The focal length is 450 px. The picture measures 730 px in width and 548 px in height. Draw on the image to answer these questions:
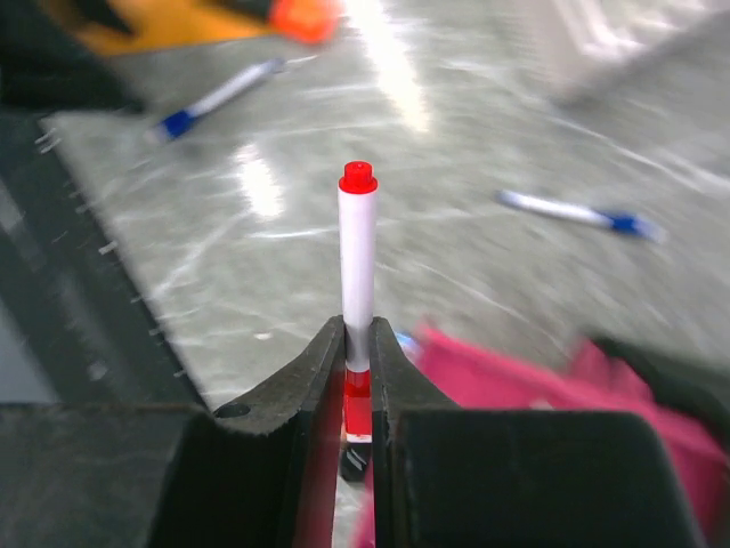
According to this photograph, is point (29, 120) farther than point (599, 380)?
Yes

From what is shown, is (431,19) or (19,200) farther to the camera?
(19,200)

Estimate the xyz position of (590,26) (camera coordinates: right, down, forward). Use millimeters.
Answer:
(155, -176, 318)

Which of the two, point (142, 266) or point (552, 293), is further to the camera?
point (142, 266)

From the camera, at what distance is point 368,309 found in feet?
0.440

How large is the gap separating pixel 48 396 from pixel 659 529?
48.0 cm

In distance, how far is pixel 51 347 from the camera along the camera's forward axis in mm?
383

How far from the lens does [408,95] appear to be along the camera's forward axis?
1.113 ft

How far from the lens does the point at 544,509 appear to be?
29mm

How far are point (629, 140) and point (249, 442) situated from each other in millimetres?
369

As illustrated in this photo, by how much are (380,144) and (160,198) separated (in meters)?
0.185

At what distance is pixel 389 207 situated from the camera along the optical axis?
35.0 cm

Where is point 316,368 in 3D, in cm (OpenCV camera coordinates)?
(-1.2, 2.1, 9.7)

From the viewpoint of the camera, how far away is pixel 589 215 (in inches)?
12.98

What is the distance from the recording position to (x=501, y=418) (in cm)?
3.3

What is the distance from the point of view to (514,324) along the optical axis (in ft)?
1.156

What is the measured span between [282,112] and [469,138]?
0.146 m

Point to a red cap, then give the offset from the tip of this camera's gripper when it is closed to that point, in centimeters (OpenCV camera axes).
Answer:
(358, 178), offset (0.2, -4.2, -3.7)

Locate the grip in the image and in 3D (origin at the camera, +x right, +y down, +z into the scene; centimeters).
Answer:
(308,394), at (-1.2, 2.3, 8.3)
